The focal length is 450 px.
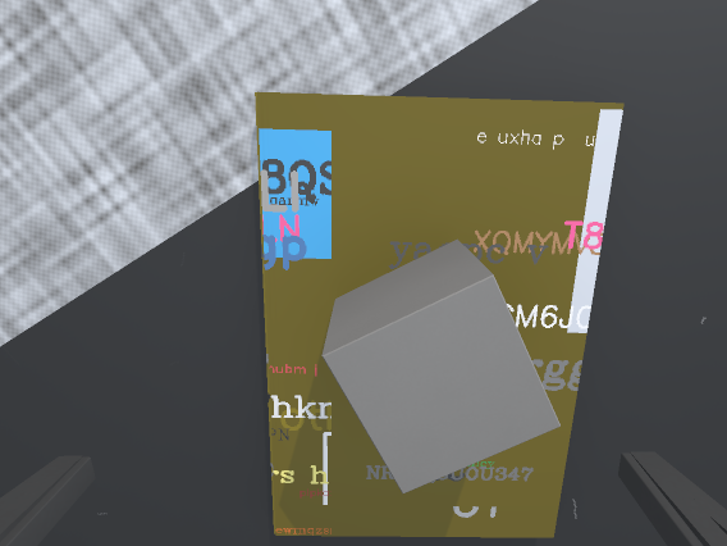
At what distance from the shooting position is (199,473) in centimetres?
19.1

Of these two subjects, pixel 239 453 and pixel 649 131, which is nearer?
pixel 649 131

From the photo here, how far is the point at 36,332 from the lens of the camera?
176 millimetres

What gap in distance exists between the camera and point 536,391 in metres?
0.117

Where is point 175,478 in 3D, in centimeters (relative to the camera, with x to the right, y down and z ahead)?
(-7.9, 8.7, 19.2)

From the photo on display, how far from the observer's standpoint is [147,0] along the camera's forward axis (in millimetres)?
147

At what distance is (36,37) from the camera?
150 mm

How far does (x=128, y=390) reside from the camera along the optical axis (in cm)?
18.1

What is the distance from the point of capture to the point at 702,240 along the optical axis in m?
0.163

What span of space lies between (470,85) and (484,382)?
0.320ft

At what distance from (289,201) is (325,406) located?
0.078m

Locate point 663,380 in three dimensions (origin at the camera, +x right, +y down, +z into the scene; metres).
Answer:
(0.121, 0.043, 0.177)

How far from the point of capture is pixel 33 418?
18.5cm

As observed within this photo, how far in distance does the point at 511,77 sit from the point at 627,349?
0.112 m

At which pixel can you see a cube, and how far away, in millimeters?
(435, 367), 115 millimeters

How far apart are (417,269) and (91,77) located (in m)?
0.125

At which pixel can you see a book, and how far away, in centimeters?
(387, 214), 15.3 centimeters

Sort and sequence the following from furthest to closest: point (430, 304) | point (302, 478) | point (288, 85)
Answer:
point (302, 478), point (288, 85), point (430, 304)

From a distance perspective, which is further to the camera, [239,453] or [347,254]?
[239,453]
